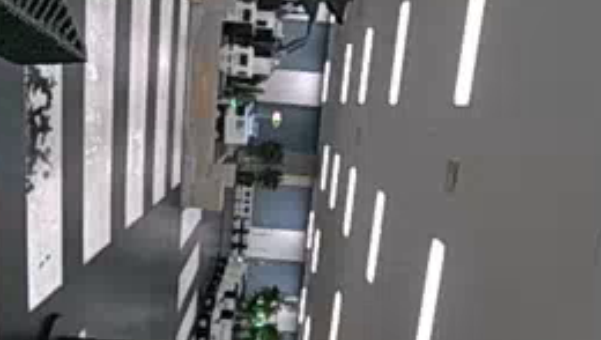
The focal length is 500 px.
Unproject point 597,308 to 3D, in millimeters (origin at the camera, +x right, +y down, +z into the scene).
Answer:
(1345, 633, 2295)

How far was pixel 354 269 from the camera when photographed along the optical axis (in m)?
7.76

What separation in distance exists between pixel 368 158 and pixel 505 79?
168.11 inches

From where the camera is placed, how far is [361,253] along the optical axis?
7.41 meters

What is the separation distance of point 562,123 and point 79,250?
2.92 meters

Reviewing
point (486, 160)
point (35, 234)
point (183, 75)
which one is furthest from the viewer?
point (183, 75)

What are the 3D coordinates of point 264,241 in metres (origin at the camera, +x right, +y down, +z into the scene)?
(-1.052, 2.082, 14.368)

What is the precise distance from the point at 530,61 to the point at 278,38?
772.2 centimetres

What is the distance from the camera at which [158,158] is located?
5.03 meters

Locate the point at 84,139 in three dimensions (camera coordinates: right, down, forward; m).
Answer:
(-1.337, -0.186, 3.043)

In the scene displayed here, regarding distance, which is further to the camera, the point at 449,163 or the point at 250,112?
the point at 250,112

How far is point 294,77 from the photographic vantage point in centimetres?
1433.9

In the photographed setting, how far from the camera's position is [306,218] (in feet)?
47.50

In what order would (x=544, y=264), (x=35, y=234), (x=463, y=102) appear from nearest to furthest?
1. (x=35, y=234)
2. (x=544, y=264)
3. (x=463, y=102)

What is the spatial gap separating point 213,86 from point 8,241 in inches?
202.99

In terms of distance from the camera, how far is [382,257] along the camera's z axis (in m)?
6.27

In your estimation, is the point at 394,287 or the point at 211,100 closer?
the point at 394,287

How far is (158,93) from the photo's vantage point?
15.915ft

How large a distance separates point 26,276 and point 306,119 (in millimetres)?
12273

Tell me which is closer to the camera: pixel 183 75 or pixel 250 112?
pixel 183 75

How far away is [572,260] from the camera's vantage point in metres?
2.52

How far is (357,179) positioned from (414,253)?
3557mm

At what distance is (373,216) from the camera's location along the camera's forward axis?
7.03 metres
